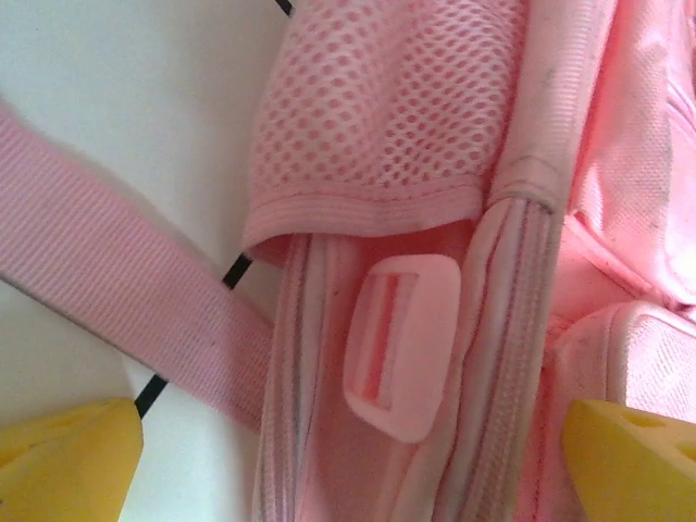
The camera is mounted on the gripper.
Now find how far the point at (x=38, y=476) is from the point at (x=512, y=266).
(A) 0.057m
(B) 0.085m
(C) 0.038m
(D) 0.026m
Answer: B
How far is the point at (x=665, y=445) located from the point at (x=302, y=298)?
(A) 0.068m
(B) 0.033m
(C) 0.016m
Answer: A
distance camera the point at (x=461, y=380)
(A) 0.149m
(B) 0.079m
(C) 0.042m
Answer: B
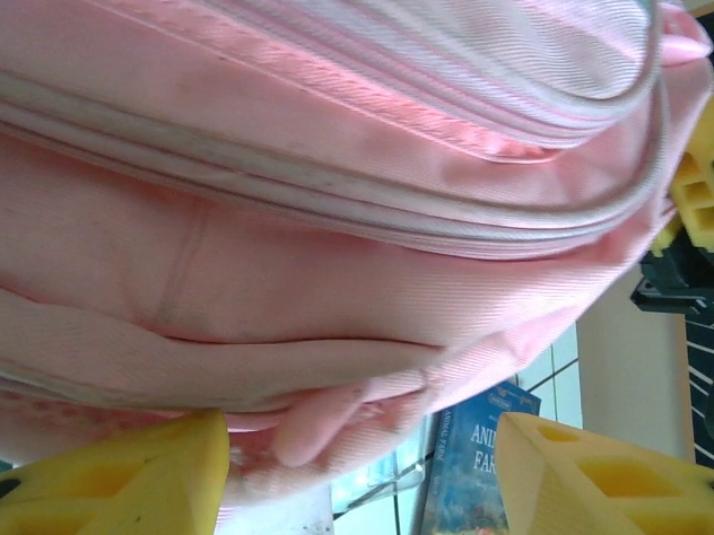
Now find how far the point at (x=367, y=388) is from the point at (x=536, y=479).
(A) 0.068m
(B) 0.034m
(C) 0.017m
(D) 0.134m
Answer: B
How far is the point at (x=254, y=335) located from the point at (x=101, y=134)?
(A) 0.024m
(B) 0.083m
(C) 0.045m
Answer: C
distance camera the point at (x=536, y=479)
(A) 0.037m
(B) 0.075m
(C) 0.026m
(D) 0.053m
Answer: B
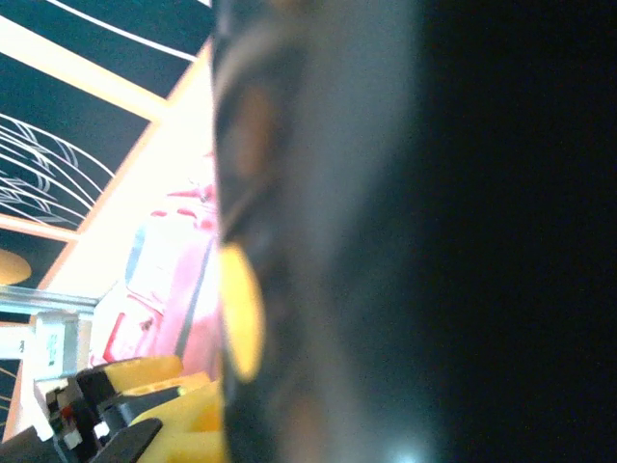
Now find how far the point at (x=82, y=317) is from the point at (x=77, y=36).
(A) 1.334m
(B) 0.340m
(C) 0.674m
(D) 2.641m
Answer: C
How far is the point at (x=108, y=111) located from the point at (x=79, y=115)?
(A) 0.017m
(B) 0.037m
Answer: B
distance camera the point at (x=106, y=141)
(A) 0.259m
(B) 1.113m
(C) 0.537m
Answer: C
